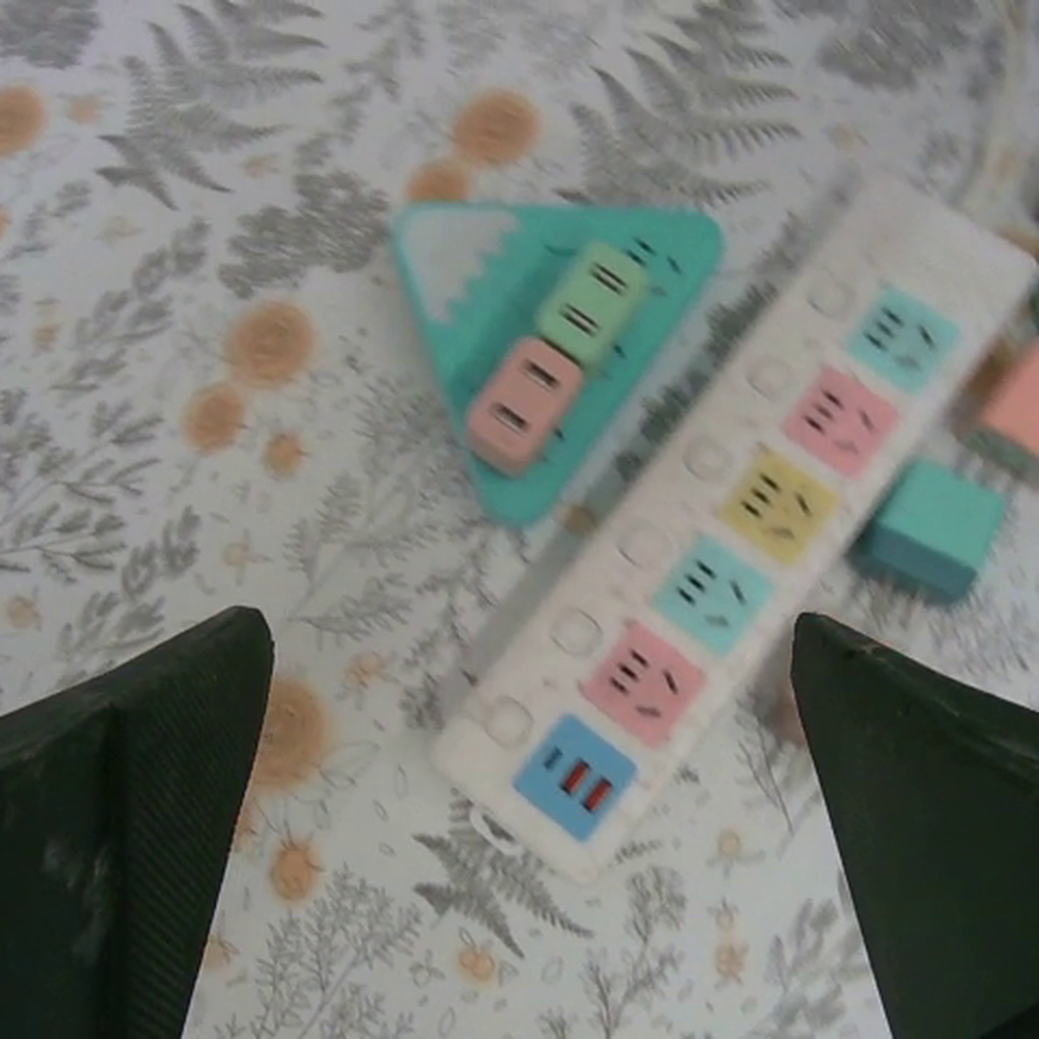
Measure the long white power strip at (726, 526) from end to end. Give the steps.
True span ~ 29.6 cm
Edge pixels: (499, 821), (963, 220)
Span in pixels = sqrt((963 - 499)**2 + (821 - 220)**2) = 759 px
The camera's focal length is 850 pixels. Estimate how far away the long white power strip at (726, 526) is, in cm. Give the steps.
Distance from the camera = focal length * true span / span in pixels = 850 * 29.6 / 759 = 33.1 cm
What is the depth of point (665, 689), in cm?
31.2
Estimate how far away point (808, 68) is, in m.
0.391
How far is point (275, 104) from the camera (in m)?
0.414
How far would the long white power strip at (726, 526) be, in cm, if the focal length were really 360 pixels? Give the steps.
Distance from the camera = focal length * true span / span in pixels = 360 * 29.6 / 759 = 14.0 cm
